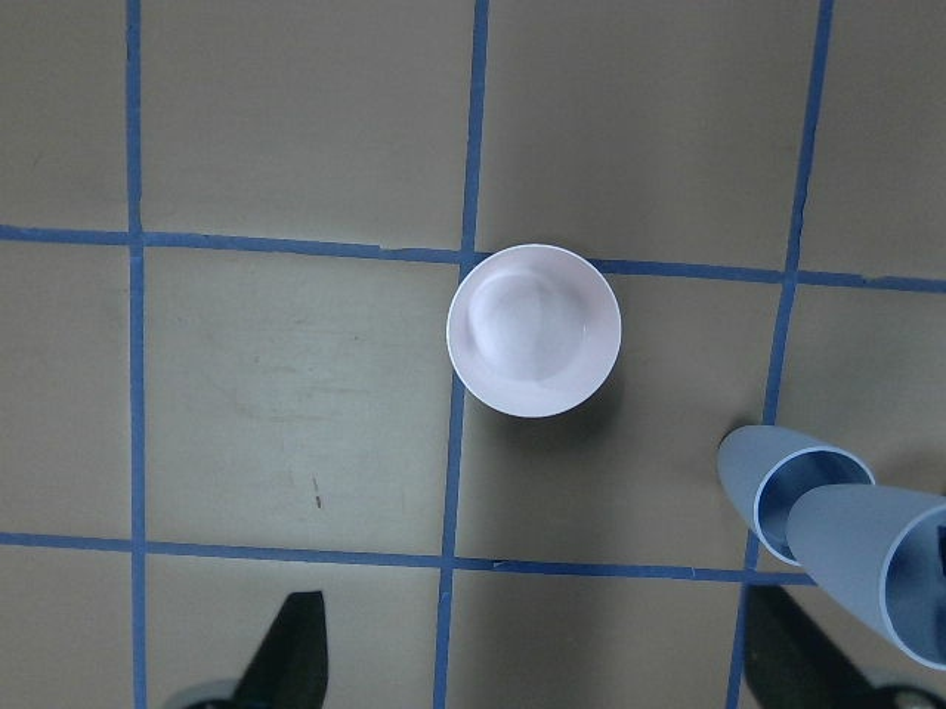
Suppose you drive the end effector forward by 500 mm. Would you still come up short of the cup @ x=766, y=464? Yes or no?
No.
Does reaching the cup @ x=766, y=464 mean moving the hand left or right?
Pretty sure it's right.
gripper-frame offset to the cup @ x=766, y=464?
Shift 172 mm to the right, 40 mm down and 273 mm forward.
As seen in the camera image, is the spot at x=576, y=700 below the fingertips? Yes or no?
Yes.
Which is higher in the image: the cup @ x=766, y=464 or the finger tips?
The cup @ x=766, y=464 is higher in the image.
